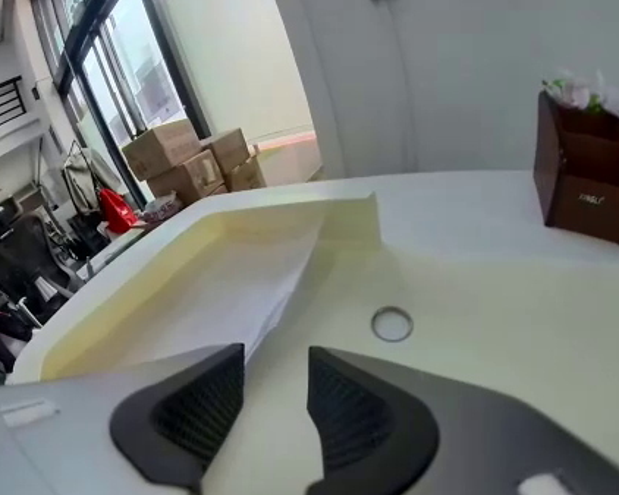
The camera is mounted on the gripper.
Question: quick check: pixel (258, 169) or pixel (346, 153) closer to cam?
Answer: Pixel (346, 153) is closer.

Question: quick check: pixel (195, 53) or pixel (106, 208) closer to cam?
Answer: Pixel (195, 53) is closer.

Question: quick check: pixel (437, 106) or pixel (389, 210) closer to cam?
Answer: Pixel (389, 210) is closer.

Question: Can you tell how far pixel (257, 186) is from the camera?
Answer: Maybe 1212 millimetres.

Question: Any idea how far pixel (346, 153) is from pixel (106, 208)?
Answer: 2623 millimetres

Question: What is the direct line distance between pixel (389, 210) and pixel (437, 106)?
Answer: approx 669 millimetres

